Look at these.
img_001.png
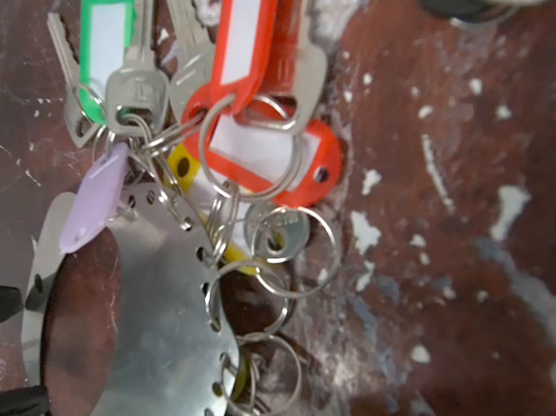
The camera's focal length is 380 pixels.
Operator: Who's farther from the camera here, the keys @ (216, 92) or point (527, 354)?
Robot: The keys @ (216, 92) is farther.
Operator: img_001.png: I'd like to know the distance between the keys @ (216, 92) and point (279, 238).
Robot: Roughly 41 mm.
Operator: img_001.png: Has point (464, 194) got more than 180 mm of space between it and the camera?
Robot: no
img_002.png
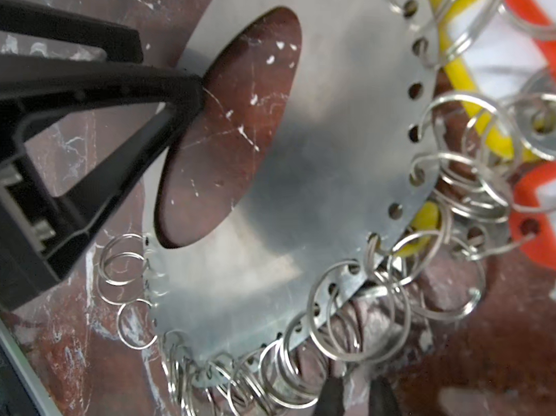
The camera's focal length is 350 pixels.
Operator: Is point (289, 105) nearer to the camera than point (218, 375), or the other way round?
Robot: Point (289, 105) is the nearer one.
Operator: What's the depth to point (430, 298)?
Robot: It's roughly 87 mm from the lens.
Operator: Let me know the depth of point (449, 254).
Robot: It's 82 mm away.
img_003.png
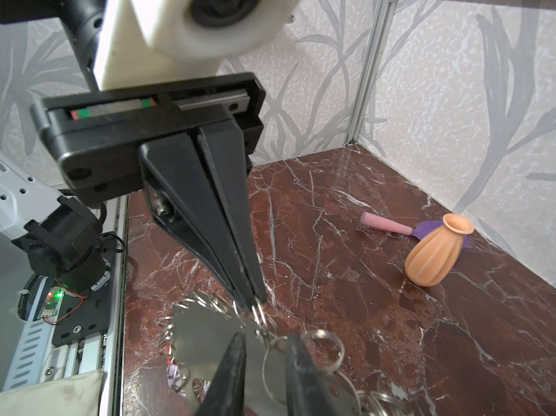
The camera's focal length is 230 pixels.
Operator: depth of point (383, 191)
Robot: That's 624 mm.
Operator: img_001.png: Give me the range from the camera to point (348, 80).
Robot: About 99 mm from the camera.
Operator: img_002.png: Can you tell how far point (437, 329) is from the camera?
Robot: Approximately 86 mm.
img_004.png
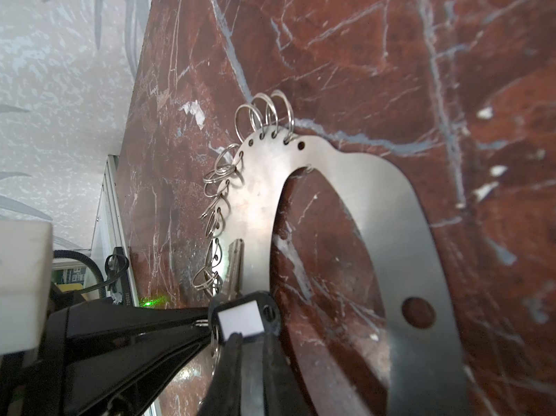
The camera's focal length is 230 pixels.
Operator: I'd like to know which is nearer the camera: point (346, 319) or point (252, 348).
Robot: Point (346, 319) is nearer.
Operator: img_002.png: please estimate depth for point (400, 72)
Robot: It's about 83 mm away.
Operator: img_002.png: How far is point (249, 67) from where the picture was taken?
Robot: About 132 mm.
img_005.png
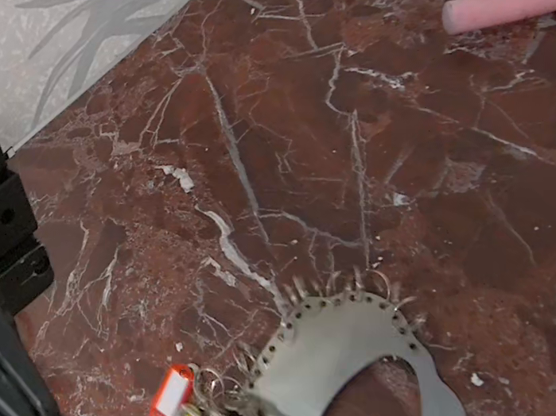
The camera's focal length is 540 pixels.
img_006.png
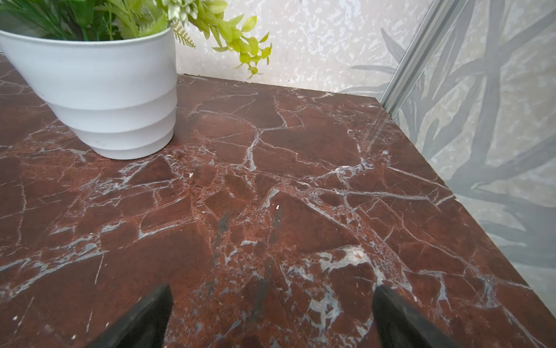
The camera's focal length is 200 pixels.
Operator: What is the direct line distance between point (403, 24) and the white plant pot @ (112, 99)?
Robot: Around 478 mm.
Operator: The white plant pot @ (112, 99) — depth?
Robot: Estimated at 161 mm.
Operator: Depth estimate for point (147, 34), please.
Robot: About 171 mm from the camera.
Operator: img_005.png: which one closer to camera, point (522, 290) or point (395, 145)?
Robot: Point (522, 290).
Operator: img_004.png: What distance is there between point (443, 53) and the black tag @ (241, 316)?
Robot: Around 126 mm, point to point.
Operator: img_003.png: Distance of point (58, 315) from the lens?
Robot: Approximately 336 mm.
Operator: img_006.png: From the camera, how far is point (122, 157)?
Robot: Depth: 215 mm.
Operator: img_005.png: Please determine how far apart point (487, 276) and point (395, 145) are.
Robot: ~114 mm
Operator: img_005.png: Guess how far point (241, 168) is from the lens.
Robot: About 517 mm from the camera.
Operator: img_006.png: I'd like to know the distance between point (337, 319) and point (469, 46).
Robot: Around 431 mm, point to point.
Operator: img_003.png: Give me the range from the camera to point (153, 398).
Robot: Around 288 mm.
